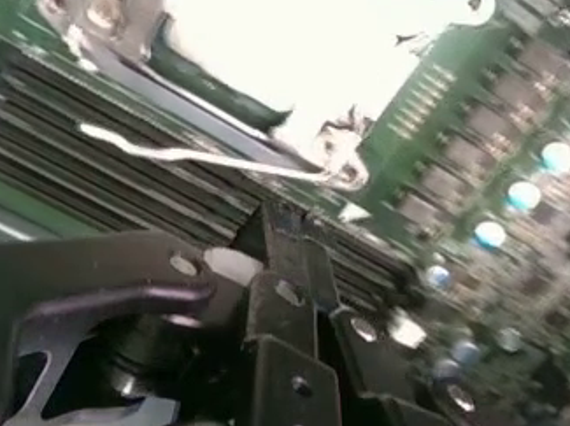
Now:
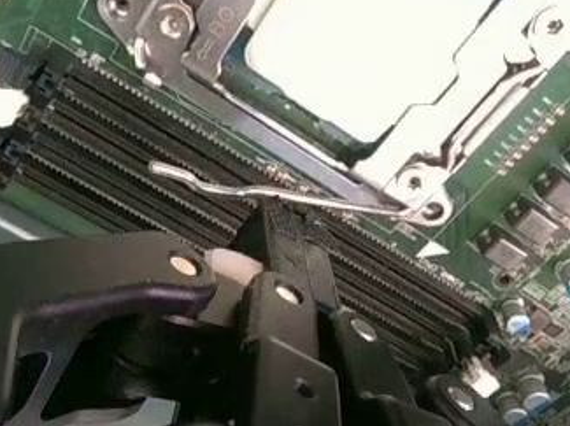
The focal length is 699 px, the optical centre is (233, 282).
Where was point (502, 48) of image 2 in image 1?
[392, 24]
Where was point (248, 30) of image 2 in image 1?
[166, 16]
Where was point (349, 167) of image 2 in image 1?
[269, 136]
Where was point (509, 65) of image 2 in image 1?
[400, 38]
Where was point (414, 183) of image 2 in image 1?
[329, 148]
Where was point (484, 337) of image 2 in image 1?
[405, 287]
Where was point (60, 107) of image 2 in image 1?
[10, 97]
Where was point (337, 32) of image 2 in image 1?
[244, 13]
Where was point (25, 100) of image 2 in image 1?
out of view
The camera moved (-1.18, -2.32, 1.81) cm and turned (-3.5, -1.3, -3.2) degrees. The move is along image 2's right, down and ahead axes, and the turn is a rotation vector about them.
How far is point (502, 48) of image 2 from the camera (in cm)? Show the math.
In image 1: (392, 24)
Lens distortion: small
With the camera's turn undone = (392, 24) rotated by (3.5, 1.3, 3.2) degrees = (429, -17)
Parallax in x = 429 - 502 = -73 px
Pixels from centre = 429 - 233 = 196 px
Depth = (focal length * move right - pixels from centre * move ahead) / parallax = (699 * (-1.18) - 196 * 1.81) / (-73) = (-824.82 - 354.76) / (-73) = -1179.58 / (-73) = 16.2 cm
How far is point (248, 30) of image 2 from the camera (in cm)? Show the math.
In image 1: (166, 16)
Lens distortion: small
With the camera's turn undone = (166, 16) rotated by (3.5, 1.3, 3.2) degrees = (197, -37)
Parallax in y = -37 - 30 = -67 px
Pixels from centre = -37 - 282 = -319 px
Depth = (focal length * move down - pixels from centre * move ahead) / parallax = (699 * (-2.32) - (-319) * 1.81) / (-67) = (-1621.68 - (-577.39)) / (-67) = -1044.29 / (-67) = 15.6 cm
